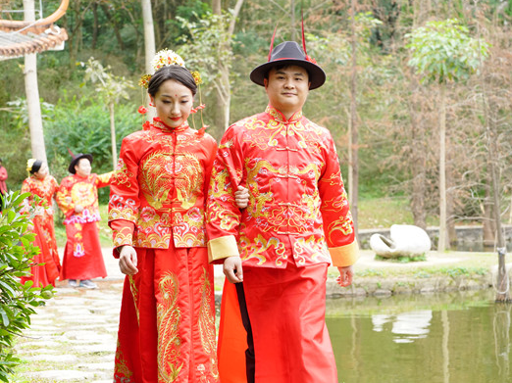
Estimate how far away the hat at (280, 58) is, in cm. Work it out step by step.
Endpoints: (250, 72), (325, 78)
Actual span ≈ 32.3 cm
Span in the image = √((325 - 250)² + (78 - 72)²) = 75 px
Focal length ≈ 1300 px
Distance from the camera = focal length × actual span / span in the image = 1300 × 32.3 / 75 = 559.9 cm
